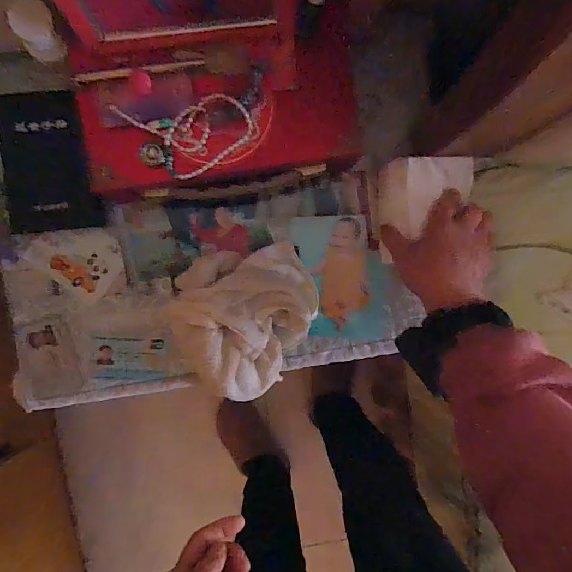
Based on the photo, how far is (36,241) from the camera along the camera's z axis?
0.430 m

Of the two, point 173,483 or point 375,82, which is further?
point 173,483

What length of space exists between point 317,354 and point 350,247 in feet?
0.431

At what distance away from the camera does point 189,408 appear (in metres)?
1.022

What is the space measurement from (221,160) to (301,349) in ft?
0.744

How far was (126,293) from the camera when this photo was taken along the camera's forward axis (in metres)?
0.448

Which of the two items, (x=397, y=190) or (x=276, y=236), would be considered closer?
(x=397, y=190)

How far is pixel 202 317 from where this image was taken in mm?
395

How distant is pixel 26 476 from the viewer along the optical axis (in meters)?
0.700

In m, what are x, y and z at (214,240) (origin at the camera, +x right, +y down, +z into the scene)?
(-0.081, -0.052, 0.448)

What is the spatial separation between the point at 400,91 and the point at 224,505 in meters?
0.977

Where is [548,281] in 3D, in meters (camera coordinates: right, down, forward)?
(0.287, -0.005, 0.431)

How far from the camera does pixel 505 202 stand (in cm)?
44.3

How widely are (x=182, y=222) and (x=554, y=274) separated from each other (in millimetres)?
416

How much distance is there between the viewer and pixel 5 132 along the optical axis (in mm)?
418

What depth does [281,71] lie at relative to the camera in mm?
379

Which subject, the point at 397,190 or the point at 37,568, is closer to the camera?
the point at 397,190

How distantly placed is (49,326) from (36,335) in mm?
16

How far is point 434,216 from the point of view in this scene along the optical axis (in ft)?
1.302

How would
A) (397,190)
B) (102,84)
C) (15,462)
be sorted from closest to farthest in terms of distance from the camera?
(102,84), (397,190), (15,462)

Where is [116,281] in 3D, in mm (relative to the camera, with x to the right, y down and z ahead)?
(-192, -5, 448)

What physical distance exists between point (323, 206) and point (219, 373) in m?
0.218

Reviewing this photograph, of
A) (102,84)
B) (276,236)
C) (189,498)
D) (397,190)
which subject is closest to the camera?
(102,84)
